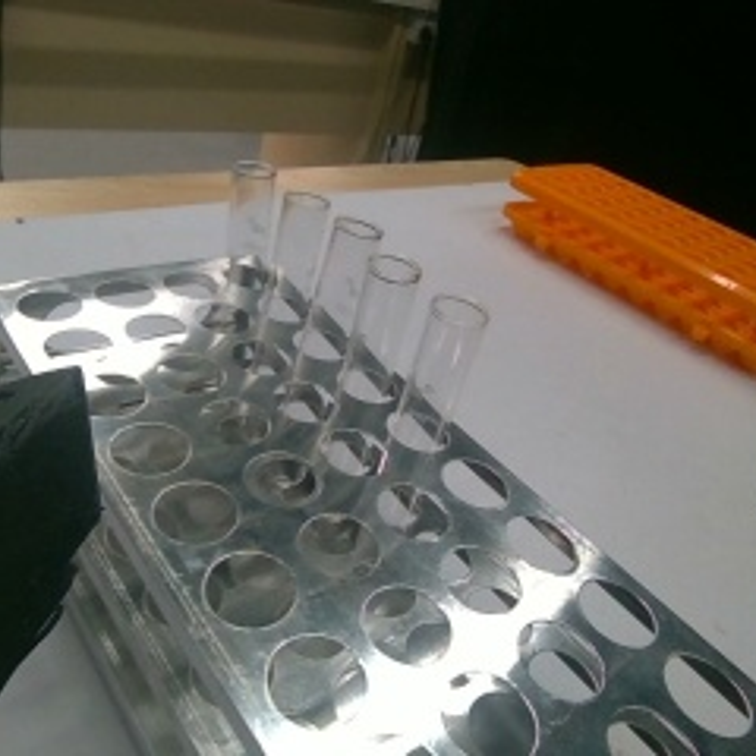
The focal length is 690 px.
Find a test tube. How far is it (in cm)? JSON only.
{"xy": [253, 174], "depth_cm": 22.7}
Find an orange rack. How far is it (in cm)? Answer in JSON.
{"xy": [735, 294], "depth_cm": 43.2}
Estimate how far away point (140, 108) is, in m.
1.565
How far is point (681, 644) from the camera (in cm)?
15.7
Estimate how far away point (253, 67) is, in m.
1.661
